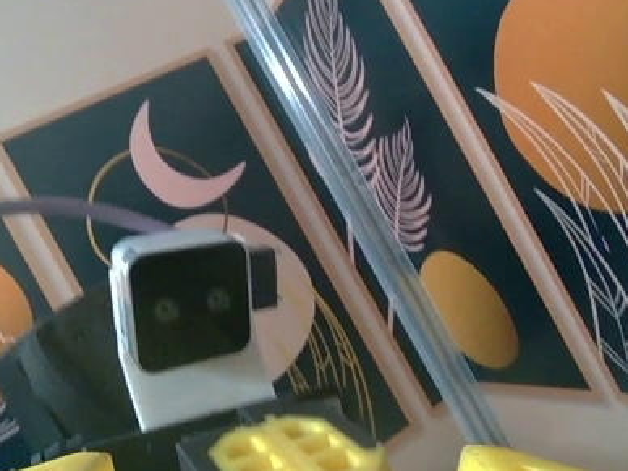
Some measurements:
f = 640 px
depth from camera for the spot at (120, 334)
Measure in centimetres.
Estimated at 20.6 centimetres.
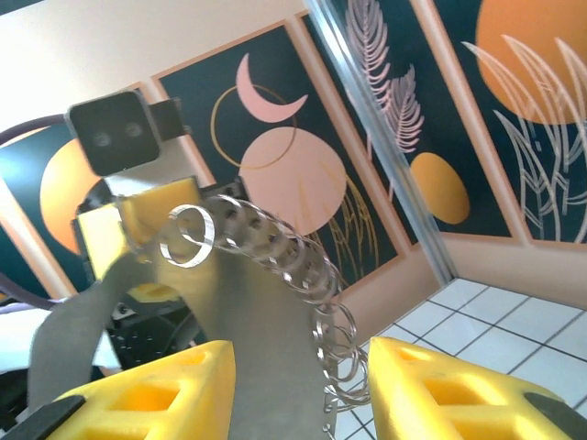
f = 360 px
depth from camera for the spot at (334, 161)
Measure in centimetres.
Estimated at 85.6 centimetres.
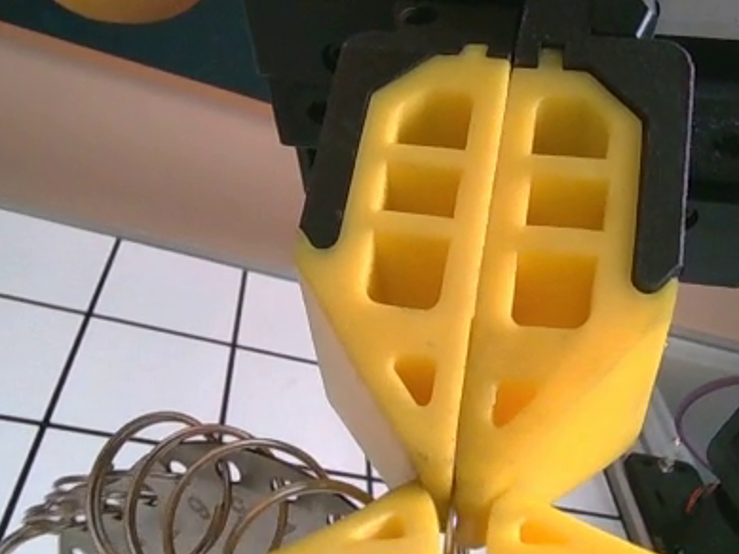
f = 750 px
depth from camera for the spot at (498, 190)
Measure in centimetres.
Estimated at 10.2 centimetres.
